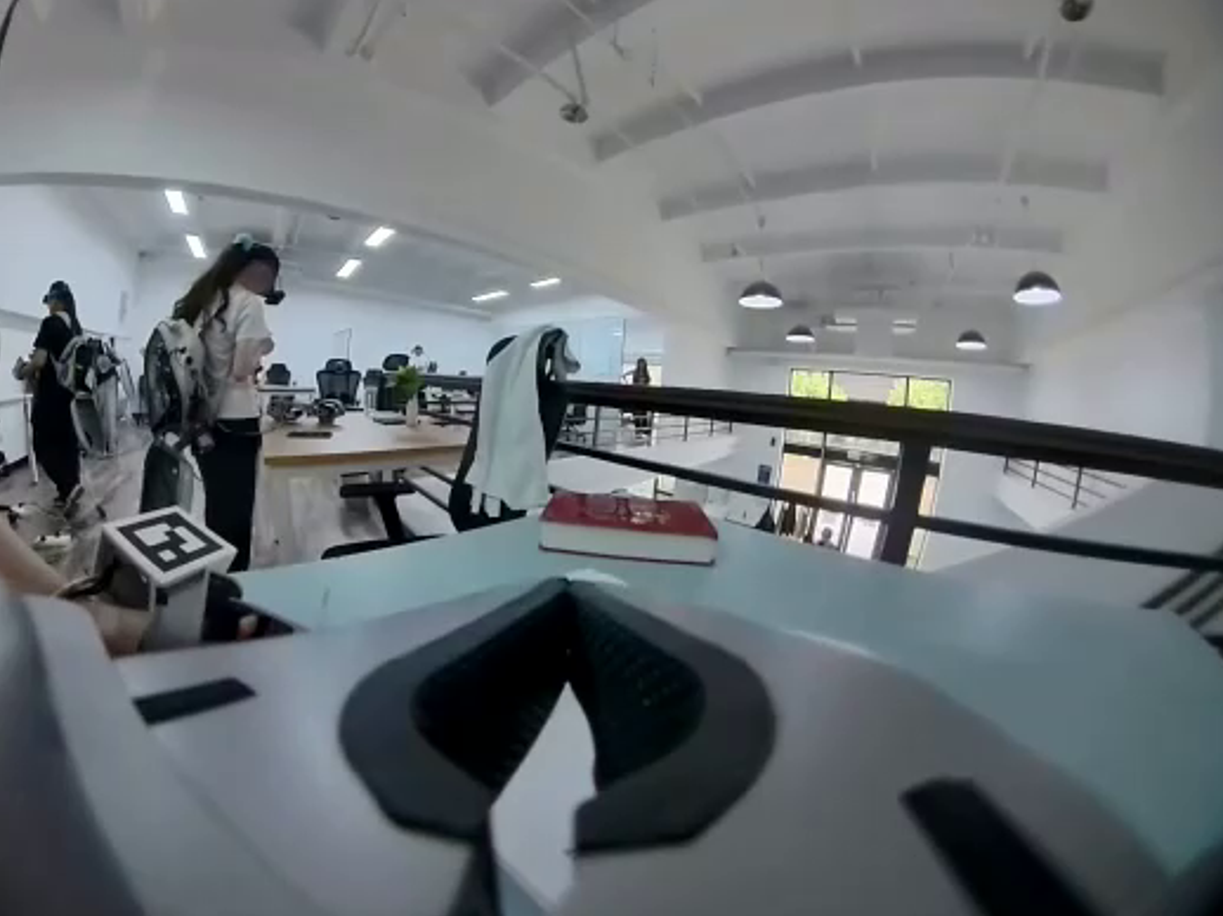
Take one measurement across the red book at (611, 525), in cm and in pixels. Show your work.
True size ≈ 26.8 cm
Edge pixels: (541, 520), (715, 534)
Apparent size = √((715 − 541)² + (534 − 520)²) = 175 px
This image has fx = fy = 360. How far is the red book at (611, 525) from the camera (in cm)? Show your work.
Distance = focal length × true size ÷ apparent size = 360 × 26.8 ÷ 175 = 55.1 cm
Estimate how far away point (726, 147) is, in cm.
330.9
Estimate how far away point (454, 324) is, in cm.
604.3
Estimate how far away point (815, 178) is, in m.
3.368
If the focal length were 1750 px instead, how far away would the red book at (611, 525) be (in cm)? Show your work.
Distance = focal length × true size ÷ apparent size = 1750 × 26.8 ÷ 175 = 268.0 cm
